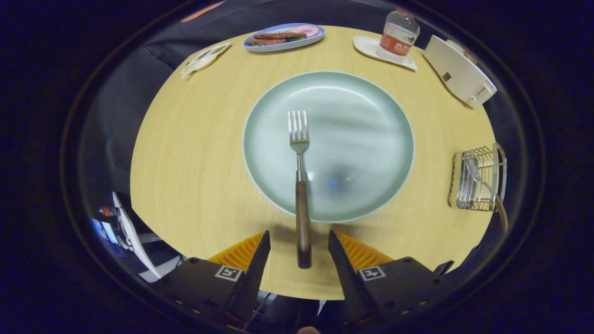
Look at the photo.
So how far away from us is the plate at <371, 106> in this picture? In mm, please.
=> roughly 166 millimetres
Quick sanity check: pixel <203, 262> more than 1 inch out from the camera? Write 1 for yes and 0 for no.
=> 1
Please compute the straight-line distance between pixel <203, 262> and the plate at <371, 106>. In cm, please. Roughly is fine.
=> roughly 25 centimetres
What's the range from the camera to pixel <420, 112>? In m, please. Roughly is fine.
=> roughly 0.16 metres
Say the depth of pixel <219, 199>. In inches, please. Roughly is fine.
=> roughly 7 inches
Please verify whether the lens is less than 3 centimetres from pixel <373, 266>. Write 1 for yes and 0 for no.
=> 0
